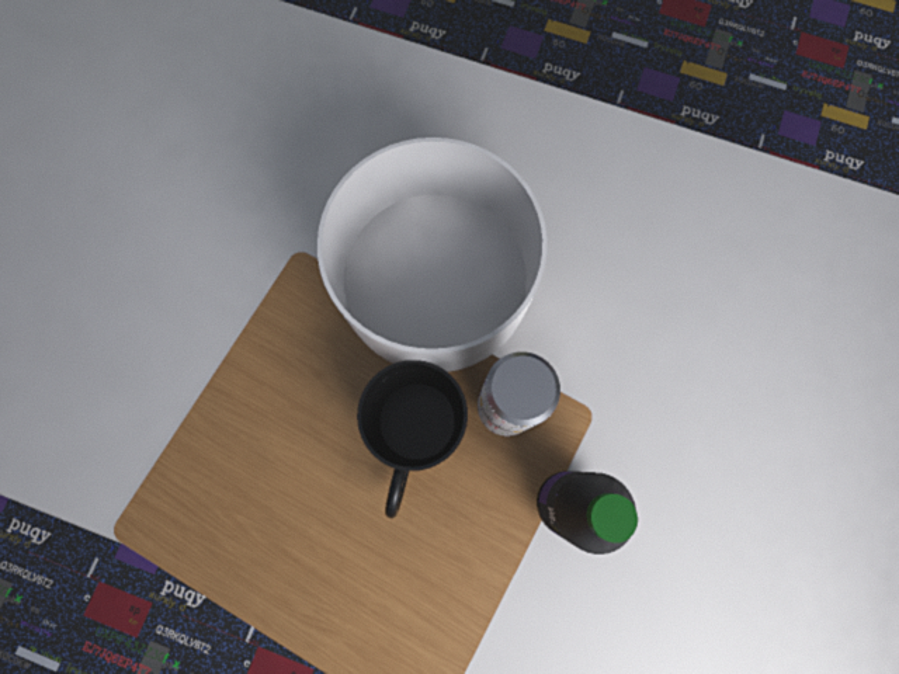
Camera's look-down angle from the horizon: 77°
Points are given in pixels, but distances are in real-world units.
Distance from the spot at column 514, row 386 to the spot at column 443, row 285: 181 millimeters
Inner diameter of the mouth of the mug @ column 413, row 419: 83 millimeters
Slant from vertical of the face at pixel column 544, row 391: 90°
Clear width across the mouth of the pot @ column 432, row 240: 178 millimeters
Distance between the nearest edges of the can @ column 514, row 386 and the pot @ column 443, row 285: 21 millimeters
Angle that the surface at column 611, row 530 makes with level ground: 0°
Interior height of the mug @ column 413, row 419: 69 millimeters
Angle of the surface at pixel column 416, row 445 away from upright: 90°
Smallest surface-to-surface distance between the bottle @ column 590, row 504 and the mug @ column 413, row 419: 81 millimeters
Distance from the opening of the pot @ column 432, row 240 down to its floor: 94 millimeters
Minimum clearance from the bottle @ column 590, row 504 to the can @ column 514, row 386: 47 millimeters
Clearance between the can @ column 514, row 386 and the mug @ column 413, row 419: 12 millimeters
